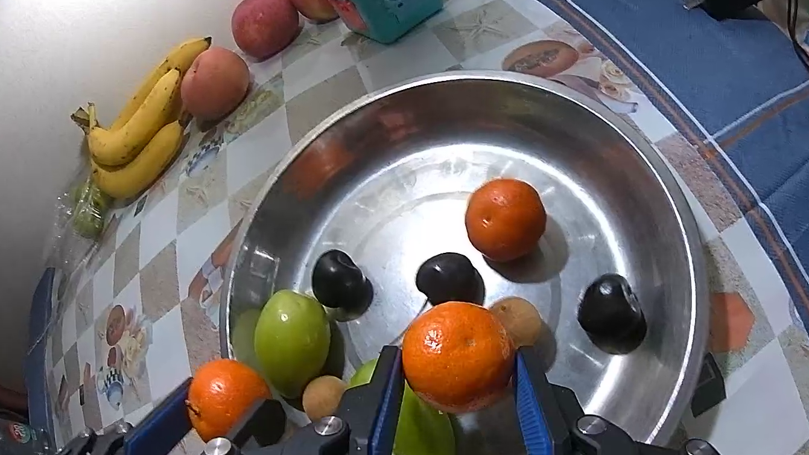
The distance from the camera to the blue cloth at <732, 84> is 6.9 in.
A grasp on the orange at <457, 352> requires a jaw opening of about 1.3 in.
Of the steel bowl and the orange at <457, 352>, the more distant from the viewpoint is the steel bowl.
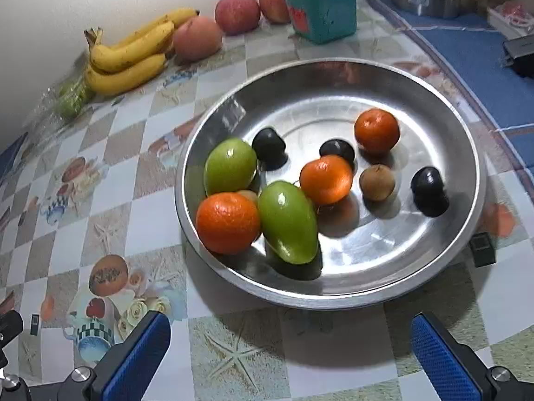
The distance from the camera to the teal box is 10.6 in.
